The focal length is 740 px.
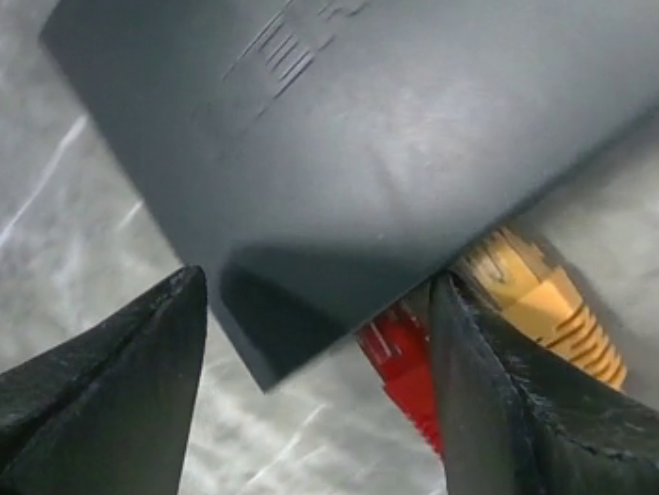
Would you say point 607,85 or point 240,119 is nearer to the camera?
point 607,85

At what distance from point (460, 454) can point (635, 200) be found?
5.8 cm

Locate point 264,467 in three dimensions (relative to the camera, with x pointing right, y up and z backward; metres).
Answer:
(-0.017, -0.057, -0.199)

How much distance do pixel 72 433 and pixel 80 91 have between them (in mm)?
110

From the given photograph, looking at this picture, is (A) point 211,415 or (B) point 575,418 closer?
(B) point 575,418

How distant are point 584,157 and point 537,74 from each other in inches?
0.57

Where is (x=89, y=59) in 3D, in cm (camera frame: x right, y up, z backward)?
(-5.4, 4.3, -16.5)

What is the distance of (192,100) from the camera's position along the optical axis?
0.15 metres

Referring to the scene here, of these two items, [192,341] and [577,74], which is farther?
[192,341]

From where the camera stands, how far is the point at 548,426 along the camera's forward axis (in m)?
0.07

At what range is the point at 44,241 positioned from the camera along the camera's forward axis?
0.23 metres

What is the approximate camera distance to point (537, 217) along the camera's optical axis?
14.3cm

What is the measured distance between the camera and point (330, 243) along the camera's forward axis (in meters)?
0.14

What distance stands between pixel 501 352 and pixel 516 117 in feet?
0.12

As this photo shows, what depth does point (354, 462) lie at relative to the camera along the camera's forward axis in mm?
182

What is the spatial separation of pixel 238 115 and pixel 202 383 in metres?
0.09

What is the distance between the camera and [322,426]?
0.606ft

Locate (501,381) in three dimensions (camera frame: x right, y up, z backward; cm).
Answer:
(2.1, -1.6, -9.0)

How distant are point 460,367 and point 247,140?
0.206ft

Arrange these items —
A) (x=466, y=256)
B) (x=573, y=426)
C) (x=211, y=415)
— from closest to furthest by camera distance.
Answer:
(x=573, y=426) < (x=466, y=256) < (x=211, y=415)

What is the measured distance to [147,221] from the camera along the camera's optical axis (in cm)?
20.1

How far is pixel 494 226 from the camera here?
4.78 inches

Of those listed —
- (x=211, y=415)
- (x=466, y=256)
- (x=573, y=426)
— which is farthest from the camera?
(x=211, y=415)
